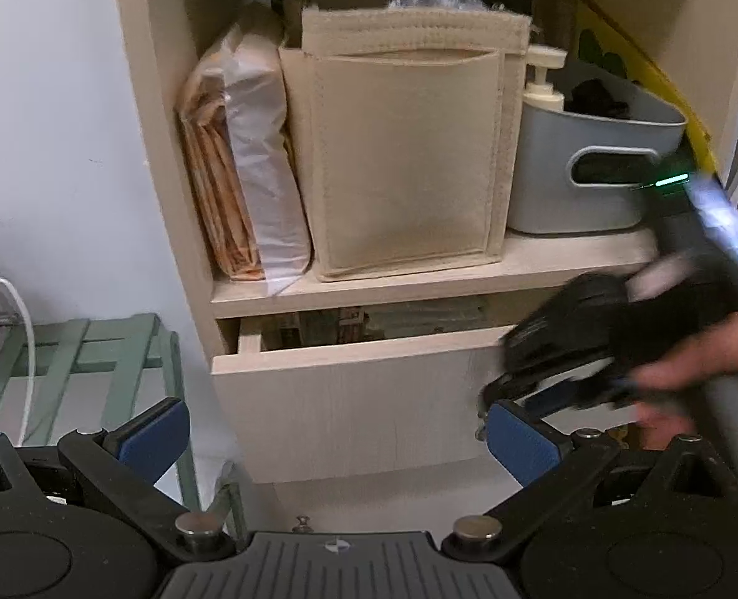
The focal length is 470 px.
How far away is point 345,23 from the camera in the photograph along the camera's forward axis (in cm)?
20.7

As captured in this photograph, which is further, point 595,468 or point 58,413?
point 58,413

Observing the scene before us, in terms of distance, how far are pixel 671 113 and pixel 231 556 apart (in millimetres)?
421

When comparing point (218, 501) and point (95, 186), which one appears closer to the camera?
point (95, 186)

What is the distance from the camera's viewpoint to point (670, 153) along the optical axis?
0.989 ft

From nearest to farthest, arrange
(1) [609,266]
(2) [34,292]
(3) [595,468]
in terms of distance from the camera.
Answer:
(3) [595,468] < (2) [34,292] < (1) [609,266]

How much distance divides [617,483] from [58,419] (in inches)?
12.10

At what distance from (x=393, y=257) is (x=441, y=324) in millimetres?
80

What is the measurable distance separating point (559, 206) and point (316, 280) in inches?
7.58

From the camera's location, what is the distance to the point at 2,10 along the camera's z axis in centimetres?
16.0

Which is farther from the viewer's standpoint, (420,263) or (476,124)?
(420,263)

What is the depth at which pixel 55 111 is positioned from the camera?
20.8 centimetres

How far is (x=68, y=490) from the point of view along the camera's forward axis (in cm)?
7.6

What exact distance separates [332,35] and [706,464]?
0.23 m

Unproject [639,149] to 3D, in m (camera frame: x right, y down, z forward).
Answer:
(0.201, -0.108, 0.291)

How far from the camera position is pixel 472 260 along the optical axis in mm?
328

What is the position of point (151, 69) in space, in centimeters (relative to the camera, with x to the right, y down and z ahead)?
(-11.0, -11.8, 20.0)

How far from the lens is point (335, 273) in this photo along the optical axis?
313 millimetres

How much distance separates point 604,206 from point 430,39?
20.2 cm

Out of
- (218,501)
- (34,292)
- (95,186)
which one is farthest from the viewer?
(218,501)

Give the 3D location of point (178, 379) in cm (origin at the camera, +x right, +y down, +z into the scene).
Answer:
(-13.0, 5.6, 30.0)

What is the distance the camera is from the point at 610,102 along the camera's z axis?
15.27 inches

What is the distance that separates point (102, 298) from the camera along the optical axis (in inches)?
11.74
